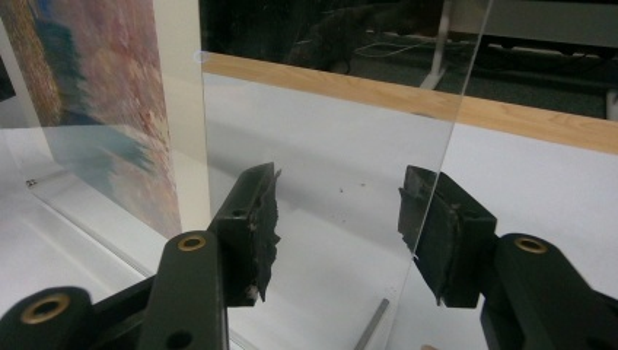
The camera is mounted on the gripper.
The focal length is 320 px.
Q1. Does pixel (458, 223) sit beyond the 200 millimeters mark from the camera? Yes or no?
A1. No

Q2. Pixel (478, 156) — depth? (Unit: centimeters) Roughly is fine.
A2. The camera is 30 centimeters from pixel (478, 156).

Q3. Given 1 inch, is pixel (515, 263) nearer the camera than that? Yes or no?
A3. No

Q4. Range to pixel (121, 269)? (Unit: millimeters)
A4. Maybe 240 millimeters.

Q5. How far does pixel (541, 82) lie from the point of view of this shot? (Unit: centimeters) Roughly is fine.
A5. 154 centimeters.

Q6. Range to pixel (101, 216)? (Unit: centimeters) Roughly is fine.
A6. The depth is 28 centimeters.

